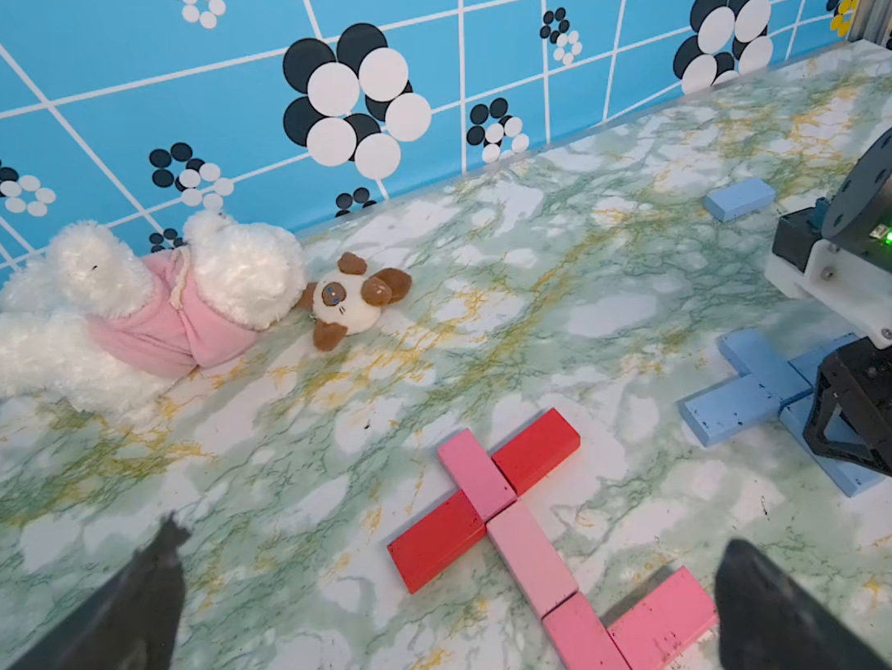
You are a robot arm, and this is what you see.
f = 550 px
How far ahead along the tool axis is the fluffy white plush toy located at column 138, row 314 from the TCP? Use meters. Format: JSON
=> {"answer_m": 0.286}
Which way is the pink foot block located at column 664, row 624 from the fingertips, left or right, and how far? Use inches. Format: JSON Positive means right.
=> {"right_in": 5.1}
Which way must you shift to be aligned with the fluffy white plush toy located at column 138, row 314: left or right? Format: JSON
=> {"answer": "left"}
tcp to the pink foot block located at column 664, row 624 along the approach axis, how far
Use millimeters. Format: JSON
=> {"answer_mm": 129}
